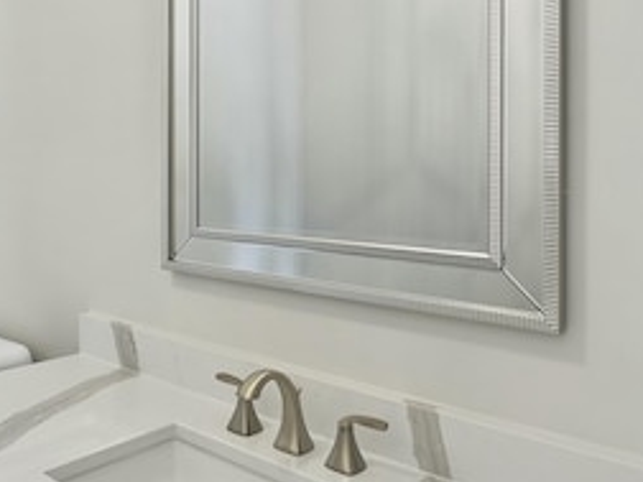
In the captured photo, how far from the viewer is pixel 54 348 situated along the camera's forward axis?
163 centimetres

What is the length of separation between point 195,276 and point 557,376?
26.3 inches

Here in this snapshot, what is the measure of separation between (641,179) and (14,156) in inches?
58.0

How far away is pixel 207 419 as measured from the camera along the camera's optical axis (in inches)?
46.8

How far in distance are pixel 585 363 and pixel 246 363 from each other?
0.55m

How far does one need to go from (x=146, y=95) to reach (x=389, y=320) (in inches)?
27.9

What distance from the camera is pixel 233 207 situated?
128 cm

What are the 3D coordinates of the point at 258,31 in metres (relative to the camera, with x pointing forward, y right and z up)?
(1.24, -0.12, 0.40)

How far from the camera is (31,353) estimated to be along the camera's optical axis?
1.69 m

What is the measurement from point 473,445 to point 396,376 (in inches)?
5.6

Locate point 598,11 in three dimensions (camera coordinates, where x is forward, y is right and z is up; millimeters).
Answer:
(911, 333, 294)

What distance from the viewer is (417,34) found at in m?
1.05

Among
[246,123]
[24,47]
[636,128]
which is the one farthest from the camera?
[24,47]

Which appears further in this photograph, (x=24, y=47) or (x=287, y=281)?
(x=24, y=47)

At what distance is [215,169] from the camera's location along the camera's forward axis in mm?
1303

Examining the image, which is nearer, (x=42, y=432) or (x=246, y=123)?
(x=42, y=432)

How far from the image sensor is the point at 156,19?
1359 mm

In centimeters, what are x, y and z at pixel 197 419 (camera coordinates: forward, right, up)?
(119, -23, -31)

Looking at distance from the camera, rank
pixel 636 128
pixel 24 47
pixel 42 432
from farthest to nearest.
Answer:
1. pixel 24 47
2. pixel 42 432
3. pixel 636 128

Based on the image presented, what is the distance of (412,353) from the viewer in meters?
1.09

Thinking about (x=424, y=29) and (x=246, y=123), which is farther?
(x=246, y=123)

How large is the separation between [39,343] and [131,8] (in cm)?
90

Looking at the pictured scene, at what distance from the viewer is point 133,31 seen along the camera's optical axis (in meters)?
1.40
